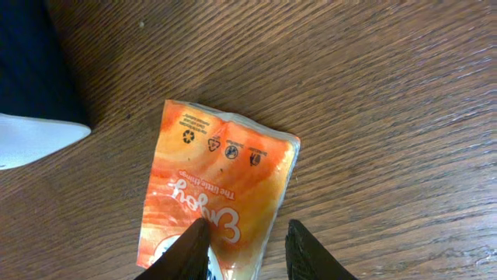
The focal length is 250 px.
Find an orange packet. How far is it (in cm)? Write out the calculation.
Position in the image: (225, 159)
Opposite edges: (149, 181), (278, 207)
Apparent span = √((278 − 149)² + (207 − 181)²) = 132 px
Actual span ≈ 5.6 cm
Depth = focal length × actual span / apparent span = 250 × 5.6 / 132 = 10.6 cm
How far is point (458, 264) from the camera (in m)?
0.093
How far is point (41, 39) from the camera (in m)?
0.123
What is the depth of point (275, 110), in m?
0.108
